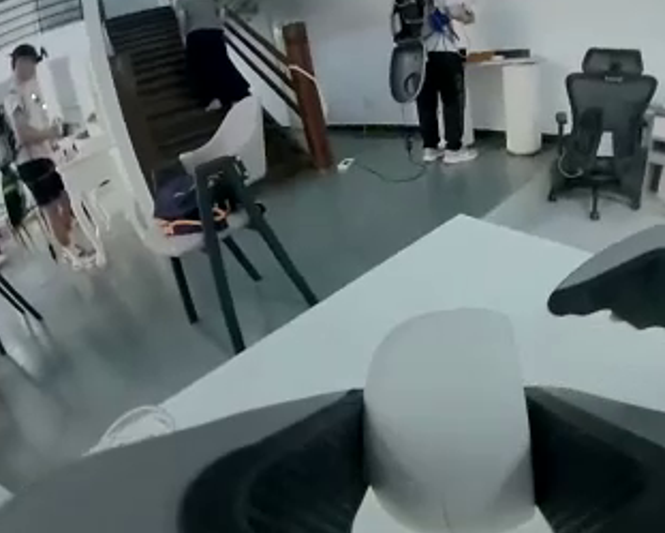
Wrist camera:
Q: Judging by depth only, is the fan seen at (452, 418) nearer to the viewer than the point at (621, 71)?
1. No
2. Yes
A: 2
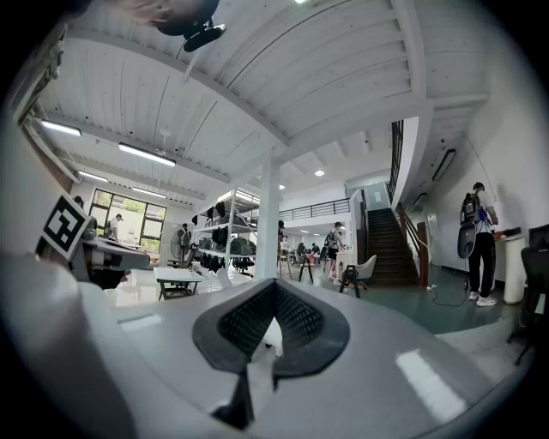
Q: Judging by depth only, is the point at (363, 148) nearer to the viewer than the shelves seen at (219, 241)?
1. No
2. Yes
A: 1
